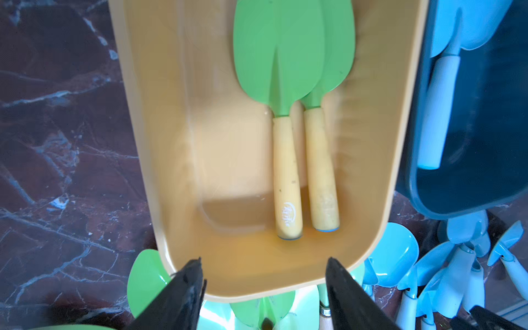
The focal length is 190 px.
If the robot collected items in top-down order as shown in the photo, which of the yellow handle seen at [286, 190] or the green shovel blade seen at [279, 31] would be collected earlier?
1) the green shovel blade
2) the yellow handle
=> 1) the green shovel blade
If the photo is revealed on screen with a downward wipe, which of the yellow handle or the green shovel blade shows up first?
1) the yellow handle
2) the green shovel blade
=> 2) the green shovel blade
